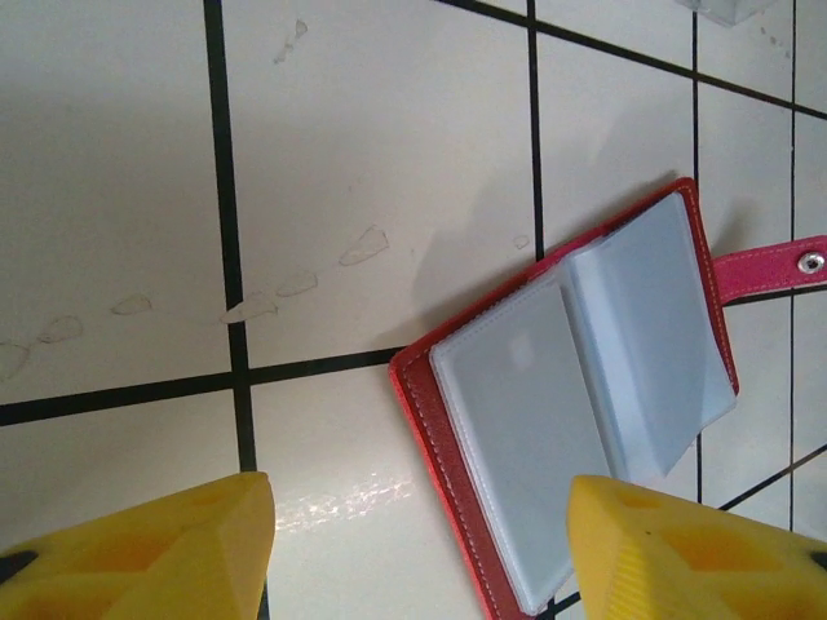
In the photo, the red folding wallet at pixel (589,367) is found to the right of the gripper.
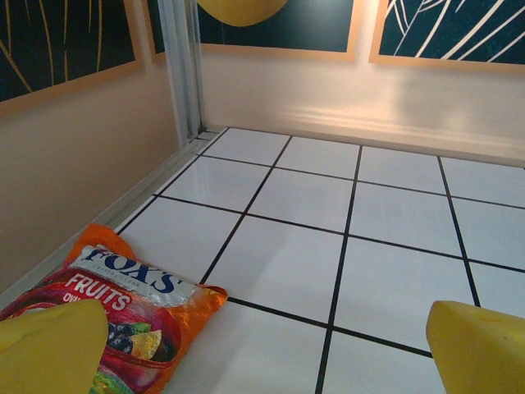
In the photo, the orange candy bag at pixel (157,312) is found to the left of the gripper.
